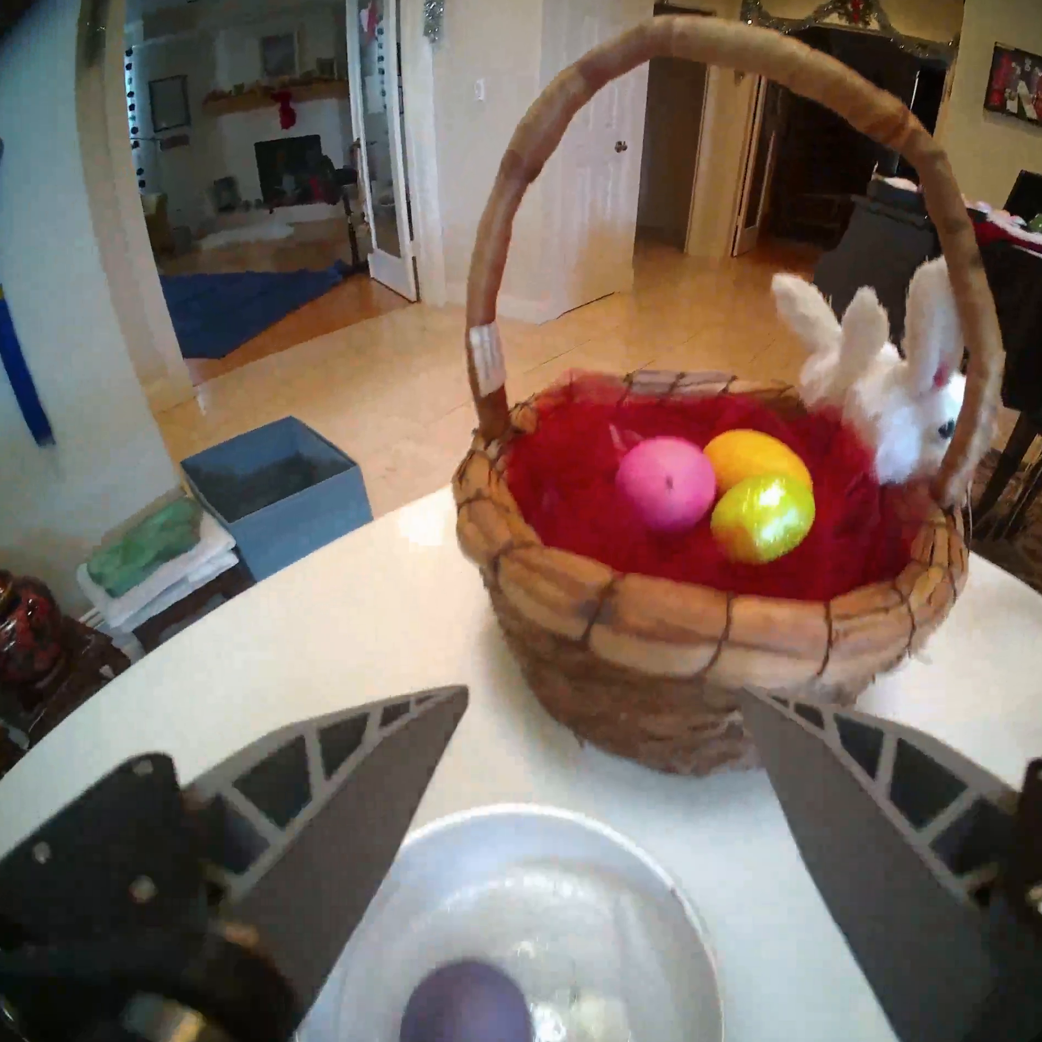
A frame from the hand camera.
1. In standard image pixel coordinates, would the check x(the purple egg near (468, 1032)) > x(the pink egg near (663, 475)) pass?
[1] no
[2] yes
1
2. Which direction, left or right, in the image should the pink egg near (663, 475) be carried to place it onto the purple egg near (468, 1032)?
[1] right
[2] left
2
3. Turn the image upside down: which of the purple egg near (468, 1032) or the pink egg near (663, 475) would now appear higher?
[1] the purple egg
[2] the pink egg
1
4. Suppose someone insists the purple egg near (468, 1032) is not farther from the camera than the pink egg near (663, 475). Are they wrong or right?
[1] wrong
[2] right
2
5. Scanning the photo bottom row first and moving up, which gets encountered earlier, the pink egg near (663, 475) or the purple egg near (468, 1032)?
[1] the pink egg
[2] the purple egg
2
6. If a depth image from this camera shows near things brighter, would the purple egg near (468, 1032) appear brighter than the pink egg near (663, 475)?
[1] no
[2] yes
2
